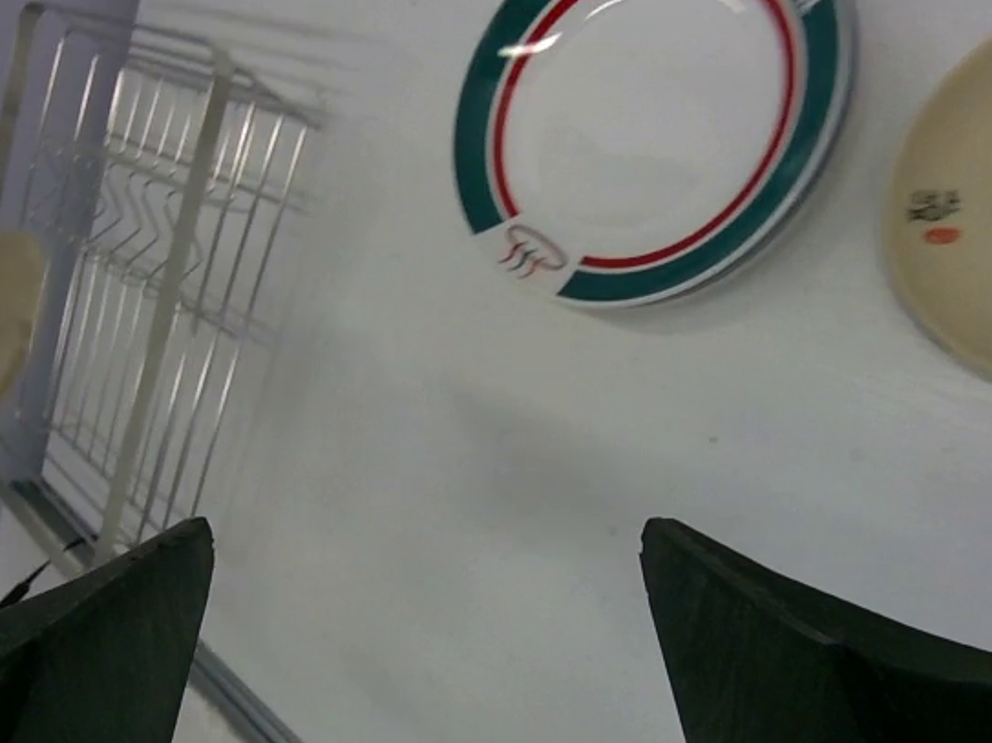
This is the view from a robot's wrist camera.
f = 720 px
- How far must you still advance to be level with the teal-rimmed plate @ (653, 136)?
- Approximately 270 mm
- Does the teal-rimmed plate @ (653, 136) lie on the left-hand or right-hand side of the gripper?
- Right
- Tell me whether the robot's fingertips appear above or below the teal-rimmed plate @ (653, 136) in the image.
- Below
